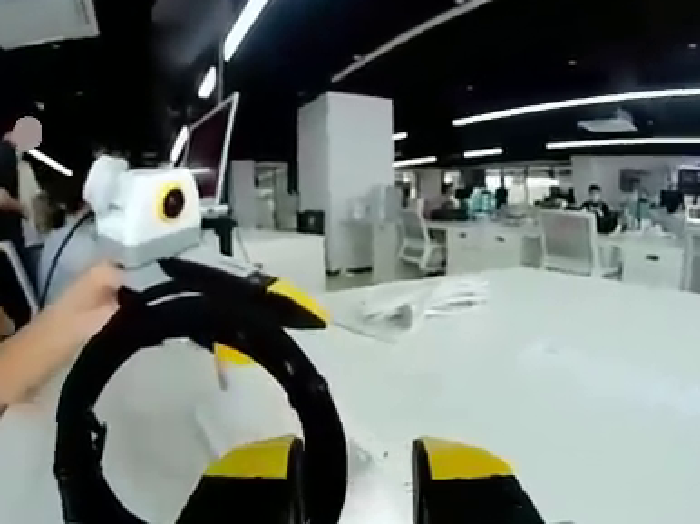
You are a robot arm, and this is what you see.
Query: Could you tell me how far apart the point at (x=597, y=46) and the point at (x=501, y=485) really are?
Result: 424.3 centimetres.
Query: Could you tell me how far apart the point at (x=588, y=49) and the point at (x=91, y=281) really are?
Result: 434.4 centimetres.
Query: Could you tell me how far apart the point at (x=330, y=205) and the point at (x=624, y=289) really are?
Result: 441.1 centimetres.
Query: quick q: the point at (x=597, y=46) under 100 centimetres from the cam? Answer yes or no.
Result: No.
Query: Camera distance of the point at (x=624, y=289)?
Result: 70.5 centimetres.
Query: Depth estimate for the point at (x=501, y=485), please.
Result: 7.5 centimetres.
